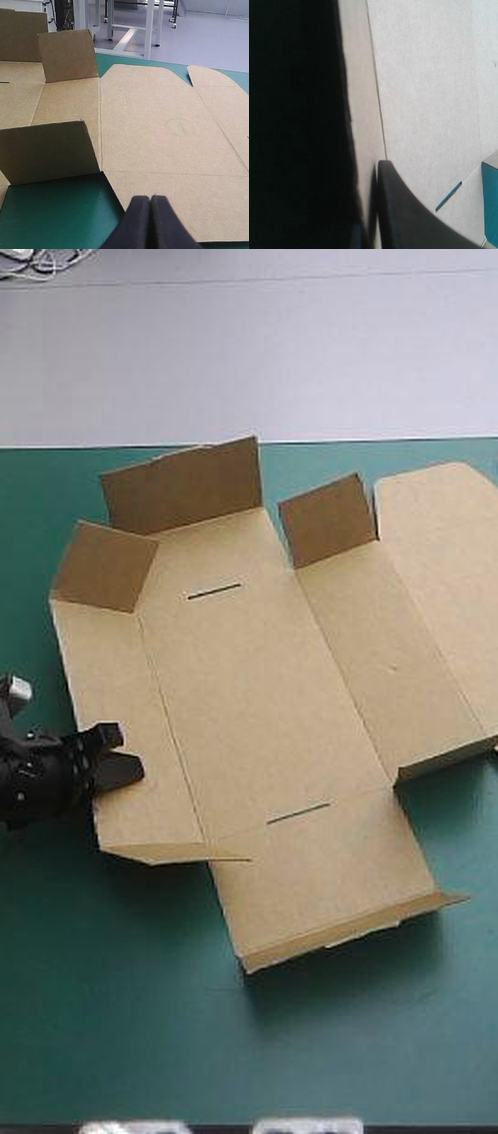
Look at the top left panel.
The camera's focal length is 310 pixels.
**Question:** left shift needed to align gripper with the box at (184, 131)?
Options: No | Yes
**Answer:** No

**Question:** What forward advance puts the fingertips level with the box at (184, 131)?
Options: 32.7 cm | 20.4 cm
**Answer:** 32.7 cm

